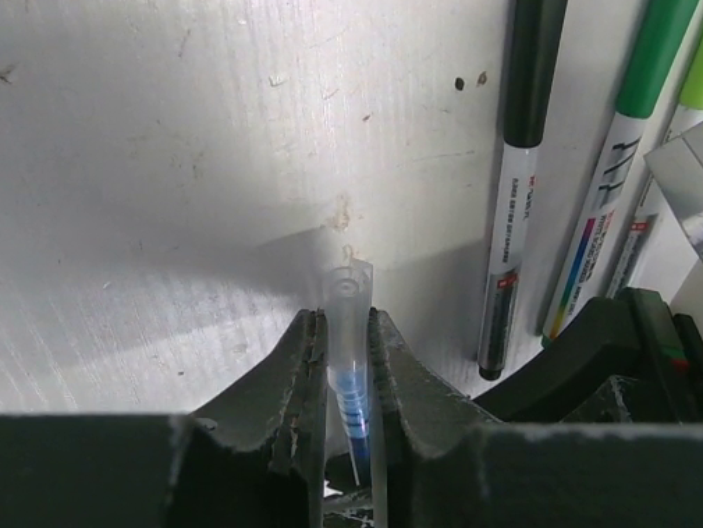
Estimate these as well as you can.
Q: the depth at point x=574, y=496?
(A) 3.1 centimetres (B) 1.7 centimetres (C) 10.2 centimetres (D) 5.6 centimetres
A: A
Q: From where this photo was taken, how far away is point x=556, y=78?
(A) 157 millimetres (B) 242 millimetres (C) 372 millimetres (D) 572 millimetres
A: A
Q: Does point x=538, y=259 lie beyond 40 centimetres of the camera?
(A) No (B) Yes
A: A
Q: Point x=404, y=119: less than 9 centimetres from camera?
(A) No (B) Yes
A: A
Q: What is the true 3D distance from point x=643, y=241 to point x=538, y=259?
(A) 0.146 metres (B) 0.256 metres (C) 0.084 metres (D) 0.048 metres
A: D
